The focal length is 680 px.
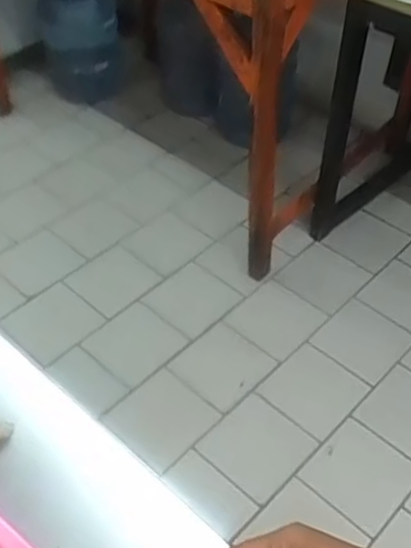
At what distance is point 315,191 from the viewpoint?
1852 millimetres

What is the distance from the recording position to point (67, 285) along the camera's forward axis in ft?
5.481

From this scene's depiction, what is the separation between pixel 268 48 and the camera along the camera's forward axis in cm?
132.6

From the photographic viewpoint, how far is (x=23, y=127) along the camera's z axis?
2136mm

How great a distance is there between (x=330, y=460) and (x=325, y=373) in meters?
0.205

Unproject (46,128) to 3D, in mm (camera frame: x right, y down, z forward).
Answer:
(-502, -459, 2131)

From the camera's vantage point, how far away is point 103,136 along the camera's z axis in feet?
6.910

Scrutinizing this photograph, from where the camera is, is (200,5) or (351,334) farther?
(351,334)

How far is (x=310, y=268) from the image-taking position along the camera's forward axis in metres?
1.713

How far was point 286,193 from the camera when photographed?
72.46 inches

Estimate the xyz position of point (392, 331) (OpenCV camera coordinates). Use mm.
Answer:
(446, 137, 1613)

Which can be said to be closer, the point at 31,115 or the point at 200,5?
the point at 200,5

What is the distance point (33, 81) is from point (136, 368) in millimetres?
1022

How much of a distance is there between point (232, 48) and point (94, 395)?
0.820 meters

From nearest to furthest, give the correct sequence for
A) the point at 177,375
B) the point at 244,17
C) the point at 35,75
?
1. the point at 244,17
2. the point at 177,375
3. the point at 35,75

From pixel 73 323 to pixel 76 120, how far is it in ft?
2.408

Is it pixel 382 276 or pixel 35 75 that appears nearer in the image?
pixel 382 276

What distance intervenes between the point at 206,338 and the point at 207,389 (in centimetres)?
12.5

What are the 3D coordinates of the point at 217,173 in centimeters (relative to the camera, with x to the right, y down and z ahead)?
(3.8, -31.4, 209.9)

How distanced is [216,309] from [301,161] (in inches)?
18.66

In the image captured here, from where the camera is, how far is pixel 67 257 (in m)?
1.911

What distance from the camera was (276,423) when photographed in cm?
145.0

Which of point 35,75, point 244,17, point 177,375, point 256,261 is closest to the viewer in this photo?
point 244,17
